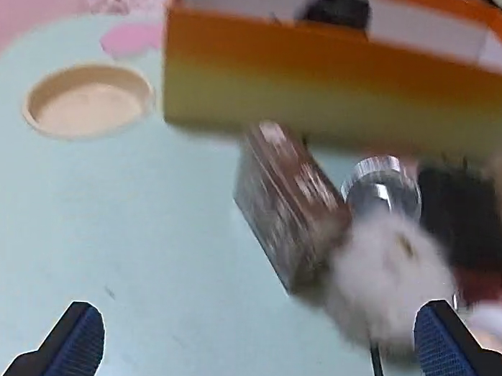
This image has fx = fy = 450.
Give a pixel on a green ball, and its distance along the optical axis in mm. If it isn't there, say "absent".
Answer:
absent
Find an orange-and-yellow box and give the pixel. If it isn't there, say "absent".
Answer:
(360, 79)
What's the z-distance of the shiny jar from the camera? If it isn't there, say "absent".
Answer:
About 187 mm.
